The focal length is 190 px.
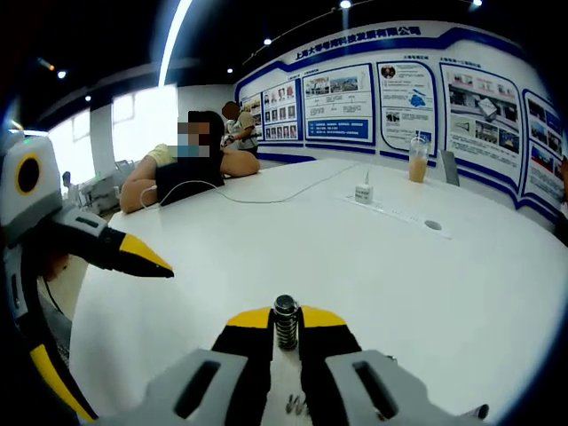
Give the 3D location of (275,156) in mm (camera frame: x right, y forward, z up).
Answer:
(-234, 3575, 1251)

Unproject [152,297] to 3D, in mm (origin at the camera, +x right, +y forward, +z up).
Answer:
(-160, 164, -93)

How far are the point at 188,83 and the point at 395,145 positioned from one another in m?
4.605

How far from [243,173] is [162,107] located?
434.5 cm

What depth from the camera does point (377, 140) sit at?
1882mm

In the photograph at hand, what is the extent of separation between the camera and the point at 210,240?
28.4 cm

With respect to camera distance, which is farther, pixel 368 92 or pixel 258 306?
pixel 368 92

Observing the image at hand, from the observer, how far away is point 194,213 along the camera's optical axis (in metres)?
0.392

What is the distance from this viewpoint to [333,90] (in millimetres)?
2034

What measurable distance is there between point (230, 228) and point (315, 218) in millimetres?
153

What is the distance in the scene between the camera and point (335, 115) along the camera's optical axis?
218.8cm

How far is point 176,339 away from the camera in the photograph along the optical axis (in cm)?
12.2

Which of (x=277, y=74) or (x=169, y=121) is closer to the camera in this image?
(x=277, y=74)

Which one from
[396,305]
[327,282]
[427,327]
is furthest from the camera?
[327,282]

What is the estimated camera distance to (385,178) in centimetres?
61.5

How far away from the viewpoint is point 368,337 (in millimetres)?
124

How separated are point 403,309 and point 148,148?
4.833 metres

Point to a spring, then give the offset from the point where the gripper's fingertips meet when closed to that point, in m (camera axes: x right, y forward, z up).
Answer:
(284, 326), offset (-0.006, -0.019, -0.007)
